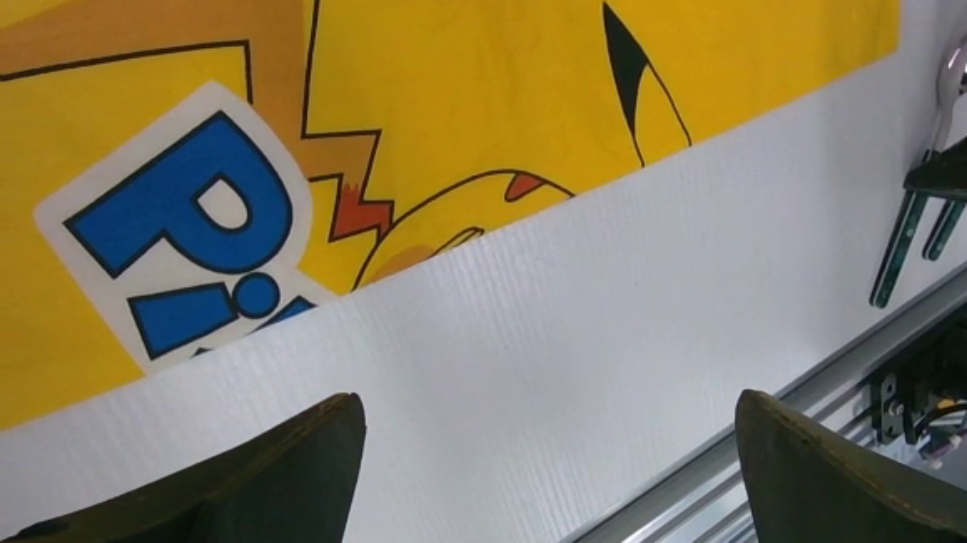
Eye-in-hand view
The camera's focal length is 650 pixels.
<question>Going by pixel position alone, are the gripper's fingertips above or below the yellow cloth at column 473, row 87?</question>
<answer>below</answer>
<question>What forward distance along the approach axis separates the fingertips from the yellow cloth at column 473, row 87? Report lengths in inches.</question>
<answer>roughly 6.6 in</answer>
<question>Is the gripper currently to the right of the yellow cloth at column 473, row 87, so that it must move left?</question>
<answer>yes</answer>
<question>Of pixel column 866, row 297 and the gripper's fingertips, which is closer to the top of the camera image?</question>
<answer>pixel column 866, row 297</answer>
